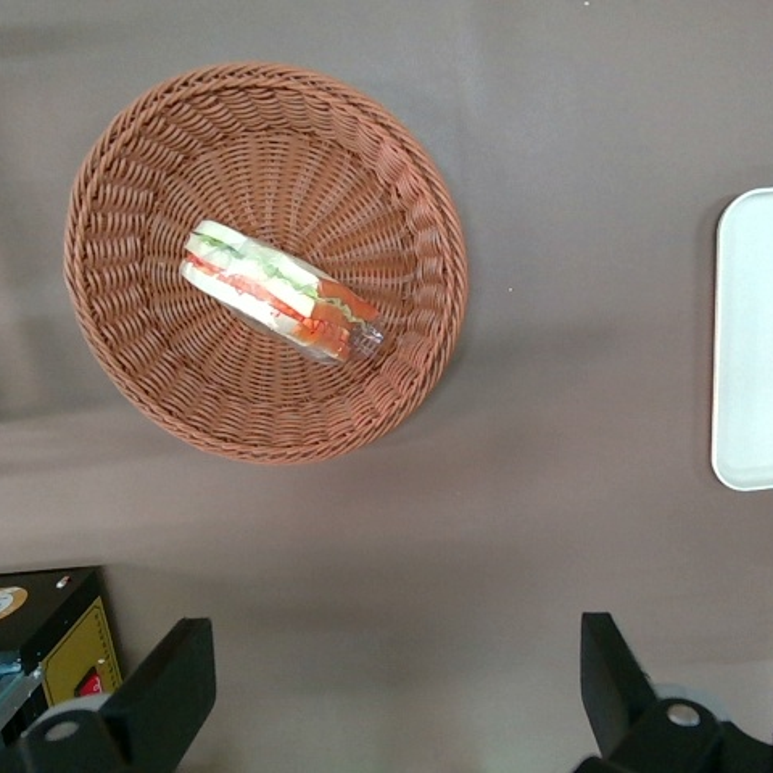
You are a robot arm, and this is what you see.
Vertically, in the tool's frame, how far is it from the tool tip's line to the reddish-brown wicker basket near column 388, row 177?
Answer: up 6 in
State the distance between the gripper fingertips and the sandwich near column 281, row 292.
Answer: around 11 in
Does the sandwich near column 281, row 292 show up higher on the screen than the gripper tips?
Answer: yes
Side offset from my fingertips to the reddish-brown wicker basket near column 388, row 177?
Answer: left 1 in
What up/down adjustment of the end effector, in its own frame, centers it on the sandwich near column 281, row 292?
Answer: up 3 in
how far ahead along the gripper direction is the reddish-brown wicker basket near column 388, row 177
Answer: around 14 in
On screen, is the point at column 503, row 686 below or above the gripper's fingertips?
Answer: below
